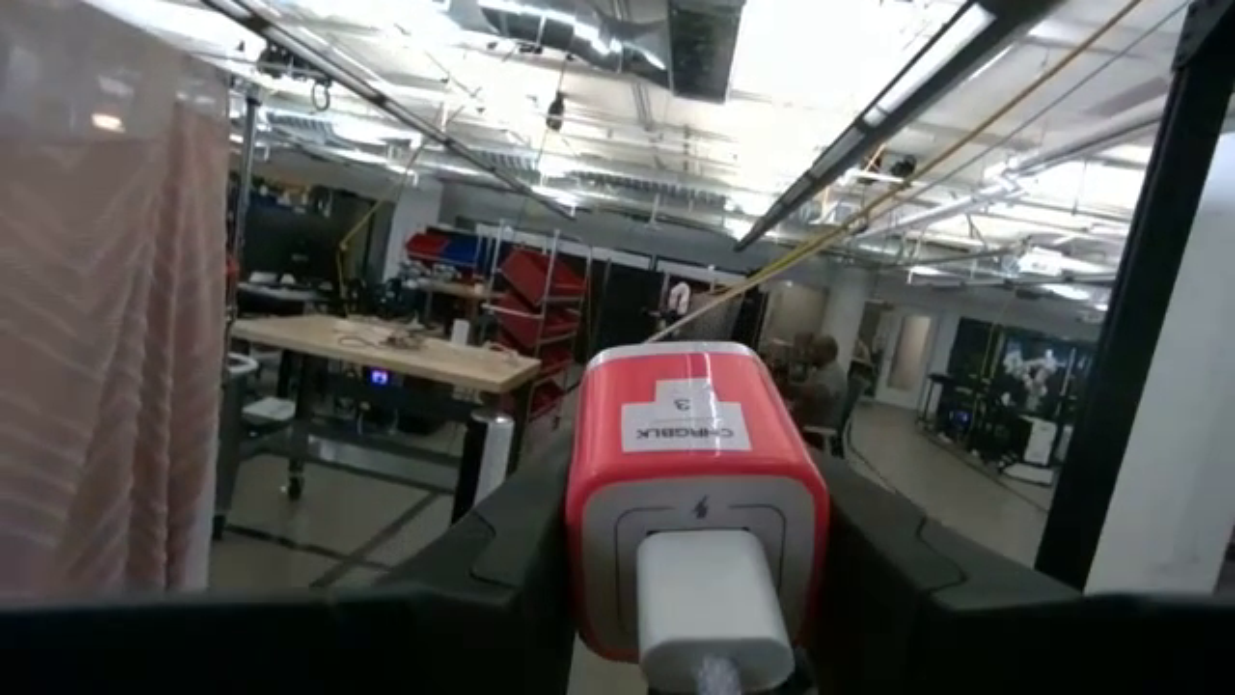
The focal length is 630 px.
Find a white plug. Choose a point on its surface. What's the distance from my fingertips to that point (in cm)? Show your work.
Where the fingertips would meet: at (681, 462), depth ≈ 11.0 cm
White plug: at (713, 603), depth ≈ 6.8 cm
Forward = object depth - fingertip depth = 6.8 - 11.0 = -4.2 cm
Right of the fingertips ≈ 0.0 cm
Down from the fingertips ≈ 0.8 cm
Straight-line distance = sqrt(forward^2 + right^2 + down^2) = sqrt((-4.2)^2 + 0.0^2 + 0.8^2) = 4.3 cm
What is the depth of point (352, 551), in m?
2.960
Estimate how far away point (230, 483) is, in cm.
295.1
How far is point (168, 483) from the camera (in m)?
1.184
